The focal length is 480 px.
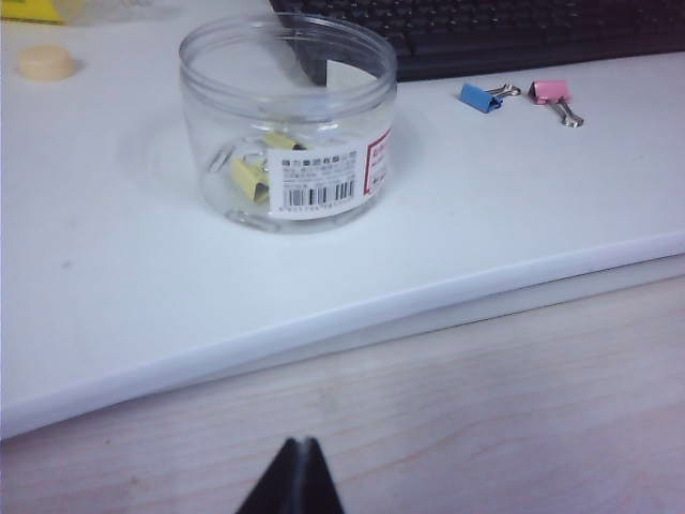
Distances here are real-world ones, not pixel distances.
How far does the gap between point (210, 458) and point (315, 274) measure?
9.2 cm

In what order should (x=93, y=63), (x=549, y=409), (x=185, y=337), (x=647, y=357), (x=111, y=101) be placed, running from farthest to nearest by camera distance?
1. (x=93, y=63)
2. (x=111, y=101)
3. (x=647, y=357)
4. (x=549, y=409)
5. (x=185, y=337)

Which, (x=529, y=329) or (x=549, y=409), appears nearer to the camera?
(x=549, y=409)

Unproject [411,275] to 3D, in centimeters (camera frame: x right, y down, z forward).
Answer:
(2.7, 0.8, 21.8)

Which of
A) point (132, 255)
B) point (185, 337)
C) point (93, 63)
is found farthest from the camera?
point (93, 63)

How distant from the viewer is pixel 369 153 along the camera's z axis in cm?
22.0

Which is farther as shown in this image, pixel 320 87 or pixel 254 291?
pixel 320 87

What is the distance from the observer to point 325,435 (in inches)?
8.76

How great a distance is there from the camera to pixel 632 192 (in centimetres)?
27.3

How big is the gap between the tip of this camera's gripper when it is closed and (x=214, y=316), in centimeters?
11.1

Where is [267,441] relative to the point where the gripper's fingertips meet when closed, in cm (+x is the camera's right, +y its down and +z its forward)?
(-2.9, 4.4, 12.4)

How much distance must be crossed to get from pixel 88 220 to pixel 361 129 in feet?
0.448

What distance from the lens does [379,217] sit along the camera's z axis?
245 millimetres

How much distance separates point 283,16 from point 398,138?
0.095 m

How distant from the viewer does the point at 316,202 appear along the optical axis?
221 millimetres

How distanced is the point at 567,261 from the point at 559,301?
0.051 metres

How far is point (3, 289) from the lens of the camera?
0.199 m

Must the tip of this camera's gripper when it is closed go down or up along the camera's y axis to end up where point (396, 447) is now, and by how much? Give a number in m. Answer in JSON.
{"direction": "down", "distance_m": 0.048}

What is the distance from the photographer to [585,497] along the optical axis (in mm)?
210

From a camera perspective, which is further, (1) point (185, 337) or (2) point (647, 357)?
(2) point (647, 357)

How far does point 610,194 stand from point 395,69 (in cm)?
14.3

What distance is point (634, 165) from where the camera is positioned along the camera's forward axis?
0.962ft

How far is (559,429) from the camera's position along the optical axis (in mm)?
231

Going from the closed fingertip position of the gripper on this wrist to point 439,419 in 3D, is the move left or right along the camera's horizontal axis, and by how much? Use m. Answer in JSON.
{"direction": "right", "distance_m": 0.051}

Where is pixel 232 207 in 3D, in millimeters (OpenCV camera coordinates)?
(-57, -24, 232)

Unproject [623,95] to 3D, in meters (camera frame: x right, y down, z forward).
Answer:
(0.201, -0.120, 0.361)

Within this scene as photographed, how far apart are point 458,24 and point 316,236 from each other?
25.2 centimetres
